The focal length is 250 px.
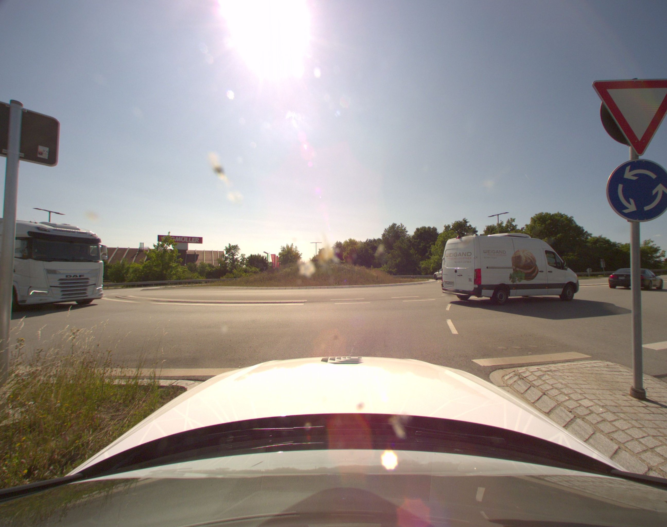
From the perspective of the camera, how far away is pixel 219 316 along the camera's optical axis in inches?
307

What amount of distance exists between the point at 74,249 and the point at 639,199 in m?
18.7

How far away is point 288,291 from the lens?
15.9 meters

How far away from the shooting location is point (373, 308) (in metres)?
8.79

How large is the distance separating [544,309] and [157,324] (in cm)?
1174

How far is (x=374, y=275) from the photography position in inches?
1002

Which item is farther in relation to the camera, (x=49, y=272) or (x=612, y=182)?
(x=49, y=272)

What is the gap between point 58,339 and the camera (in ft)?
18.1

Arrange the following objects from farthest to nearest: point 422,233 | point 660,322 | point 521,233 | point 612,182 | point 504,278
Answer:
1. point 422,233
2. point 521,233
3. point 504,278
4. point 660,322
5. point 612,182

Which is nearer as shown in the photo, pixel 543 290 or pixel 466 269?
pixel 466 269

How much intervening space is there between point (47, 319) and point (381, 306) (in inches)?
441

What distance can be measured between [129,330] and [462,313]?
29.7ft

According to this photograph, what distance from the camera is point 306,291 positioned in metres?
15.8

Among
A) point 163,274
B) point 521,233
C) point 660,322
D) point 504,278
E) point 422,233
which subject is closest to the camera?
point 660,322

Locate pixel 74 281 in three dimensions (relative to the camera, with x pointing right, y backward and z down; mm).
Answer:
(-11861, -11226, 876)

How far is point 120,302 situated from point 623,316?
19560 millimetres

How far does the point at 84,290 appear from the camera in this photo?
11.6 m

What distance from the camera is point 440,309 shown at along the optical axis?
8.26 meters

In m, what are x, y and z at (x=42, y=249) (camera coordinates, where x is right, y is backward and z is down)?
(-13.57, -11.44, -0.58)

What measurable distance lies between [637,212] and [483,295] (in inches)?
286

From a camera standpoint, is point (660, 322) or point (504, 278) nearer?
point (660, 322)

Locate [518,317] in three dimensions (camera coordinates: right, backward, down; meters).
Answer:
(5.07, -7.03, 1.53)

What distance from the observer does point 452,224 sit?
209 ft
